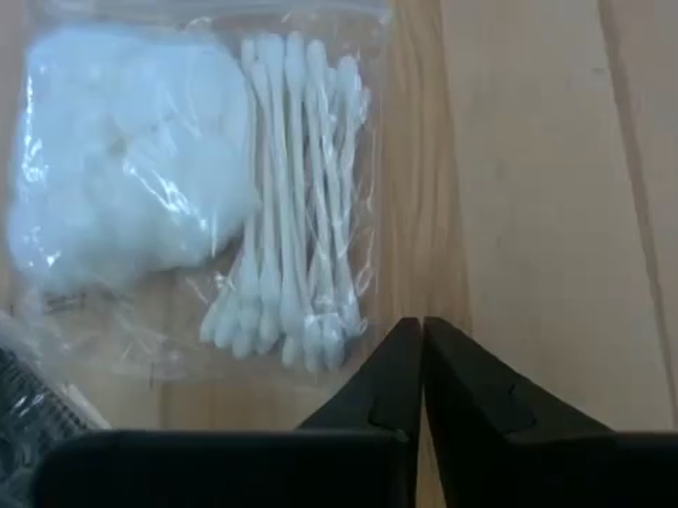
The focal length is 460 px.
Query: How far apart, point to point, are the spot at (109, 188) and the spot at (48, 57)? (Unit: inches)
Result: ~1.8 inches
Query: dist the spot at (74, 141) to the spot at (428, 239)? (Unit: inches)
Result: ~3.8 inches
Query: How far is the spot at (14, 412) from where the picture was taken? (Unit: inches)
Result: ~4.7 inches
